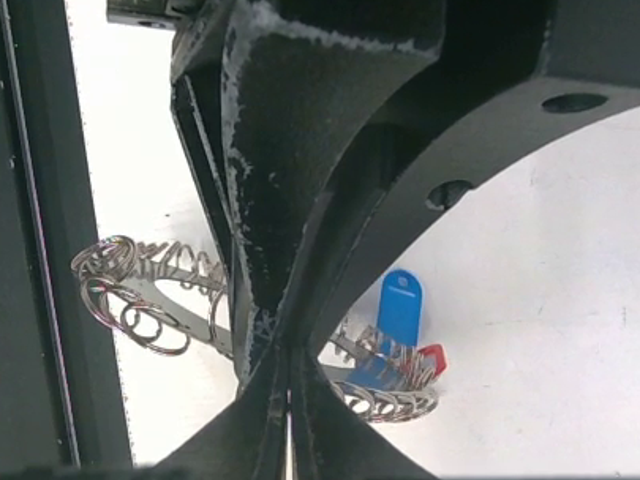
**Question:** I need to know which of point (561, 111) and point (305, 52) is farther from the camera. Reply in plain English.
**Answer:** I'd go with point (561, 111).

**Question:** Verify: point (527, 250) has smaller depth from the camera than point (297, 128).
**Answer:** no

**Question:** Point (305, 52) is how far from point (527, 250)? I need it in cm. Reply in plain English.
**Answer:** Somewhere around 27.5 cm.

